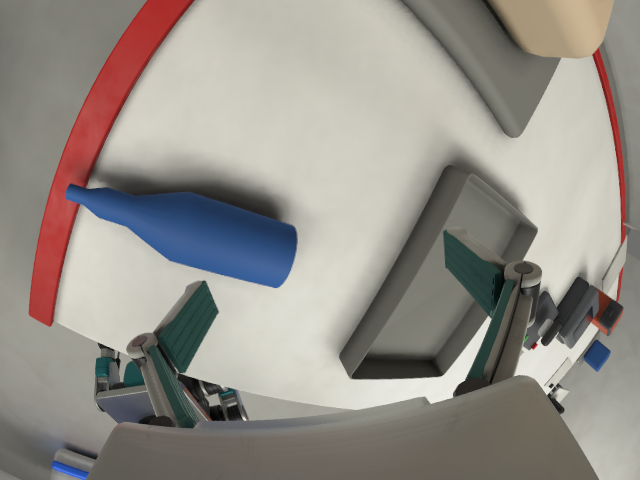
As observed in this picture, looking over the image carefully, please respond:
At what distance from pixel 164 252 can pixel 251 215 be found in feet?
0.29

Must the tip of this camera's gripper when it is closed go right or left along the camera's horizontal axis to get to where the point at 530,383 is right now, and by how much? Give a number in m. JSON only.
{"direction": "right", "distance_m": 0.036}

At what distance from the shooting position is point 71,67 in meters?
0.64

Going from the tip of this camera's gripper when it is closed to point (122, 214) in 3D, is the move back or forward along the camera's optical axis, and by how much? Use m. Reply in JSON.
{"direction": "forward", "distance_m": 0.050}

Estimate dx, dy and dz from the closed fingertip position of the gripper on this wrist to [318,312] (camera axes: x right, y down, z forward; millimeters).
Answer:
(-5, 80, 229)

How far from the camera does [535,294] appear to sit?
9.6cm

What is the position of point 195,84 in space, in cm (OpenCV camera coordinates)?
(-11.8, -14.8, 23.8)

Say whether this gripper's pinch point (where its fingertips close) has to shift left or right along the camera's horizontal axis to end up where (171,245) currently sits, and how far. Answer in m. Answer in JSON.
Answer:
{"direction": "left", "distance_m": 0.129}

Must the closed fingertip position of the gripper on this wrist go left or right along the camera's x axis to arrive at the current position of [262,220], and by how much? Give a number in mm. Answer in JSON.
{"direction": "left", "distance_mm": 57}

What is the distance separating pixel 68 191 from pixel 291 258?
0.740 ft

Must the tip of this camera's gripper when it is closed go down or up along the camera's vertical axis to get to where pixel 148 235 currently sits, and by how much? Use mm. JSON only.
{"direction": "up", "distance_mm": 24}

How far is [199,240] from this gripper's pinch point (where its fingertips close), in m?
0.13

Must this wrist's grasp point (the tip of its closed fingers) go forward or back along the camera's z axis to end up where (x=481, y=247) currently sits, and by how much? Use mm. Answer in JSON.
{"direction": "back", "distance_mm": 42}

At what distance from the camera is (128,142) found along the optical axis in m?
0.24

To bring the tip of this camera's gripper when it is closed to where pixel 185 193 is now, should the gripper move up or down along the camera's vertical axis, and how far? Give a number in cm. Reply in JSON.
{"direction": "up", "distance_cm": 6.3}

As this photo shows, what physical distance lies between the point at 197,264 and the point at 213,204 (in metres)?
0.06

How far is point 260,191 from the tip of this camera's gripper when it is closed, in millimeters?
165

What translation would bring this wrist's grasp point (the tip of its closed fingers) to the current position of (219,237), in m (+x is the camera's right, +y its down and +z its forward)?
(-0.089, -0.022, 0.073)

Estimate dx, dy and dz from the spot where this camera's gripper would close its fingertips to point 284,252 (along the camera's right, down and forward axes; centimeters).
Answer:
(-3.5, -0.9, 10.1)

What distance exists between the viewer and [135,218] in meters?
0.22
